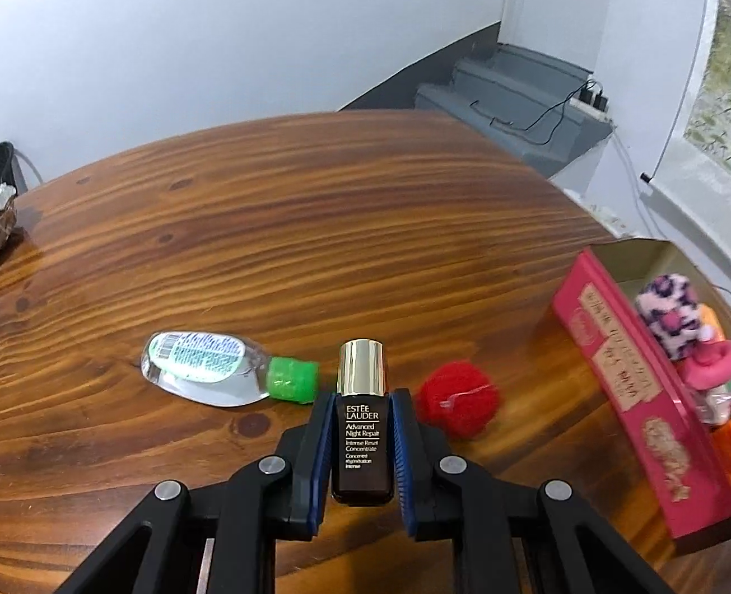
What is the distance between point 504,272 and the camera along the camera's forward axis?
27.3 centimetres

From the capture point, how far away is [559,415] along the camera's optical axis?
0.182 meters

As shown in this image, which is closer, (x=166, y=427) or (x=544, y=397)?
(x=166, y=427)

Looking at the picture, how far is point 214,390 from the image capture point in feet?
0.526

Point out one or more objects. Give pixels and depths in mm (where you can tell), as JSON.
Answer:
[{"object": "wooden table", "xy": [301, 230], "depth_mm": 290}, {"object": "red scrubby ball", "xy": [458, 407], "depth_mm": 149}, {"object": "small dark serum bottle", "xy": [362, 436], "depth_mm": 104}, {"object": "pink-walled container", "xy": [632, 392], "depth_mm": 168}, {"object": "clear sanitizer bottle", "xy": [207, 370]}]

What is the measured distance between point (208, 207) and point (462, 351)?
270 millimetres

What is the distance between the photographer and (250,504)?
2.44 inches

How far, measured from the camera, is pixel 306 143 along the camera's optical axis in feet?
1.419

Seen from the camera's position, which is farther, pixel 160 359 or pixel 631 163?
pixel 631 163

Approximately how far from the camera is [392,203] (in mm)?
333

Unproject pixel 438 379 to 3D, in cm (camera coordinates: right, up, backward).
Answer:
(3.4, -3.9, -15.7)

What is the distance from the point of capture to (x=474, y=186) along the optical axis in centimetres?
38.1

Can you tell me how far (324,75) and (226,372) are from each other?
67.33 inches

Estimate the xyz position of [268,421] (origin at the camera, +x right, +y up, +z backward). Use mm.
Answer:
(-52, -66, -171)

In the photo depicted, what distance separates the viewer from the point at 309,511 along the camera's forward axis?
67 millimetres

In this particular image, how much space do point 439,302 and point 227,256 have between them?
169mm

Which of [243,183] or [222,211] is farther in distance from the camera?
[243,183]

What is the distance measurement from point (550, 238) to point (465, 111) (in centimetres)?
132.7
